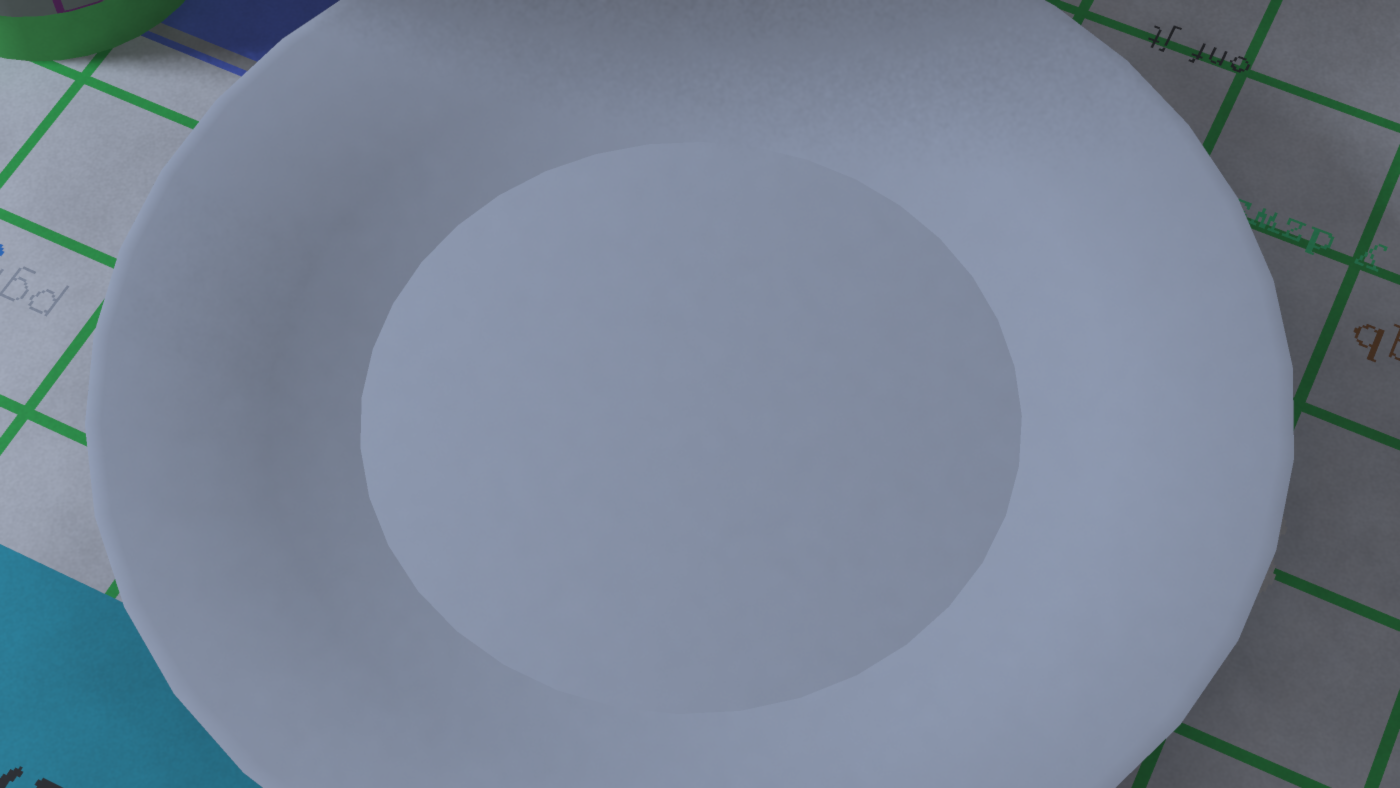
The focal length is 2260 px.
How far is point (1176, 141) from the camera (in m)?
0.455
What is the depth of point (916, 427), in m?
0.444
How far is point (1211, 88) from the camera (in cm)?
49.3
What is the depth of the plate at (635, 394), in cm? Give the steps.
True size ~ 22.6 cm
Opposite edges: (88, 394), (1292, 394)
Size in the image = 1292 - 88 = 1204 px
Depth = focal length * true size / size in the image = 2260 * 22.6 / 1204 = 42.4 cm
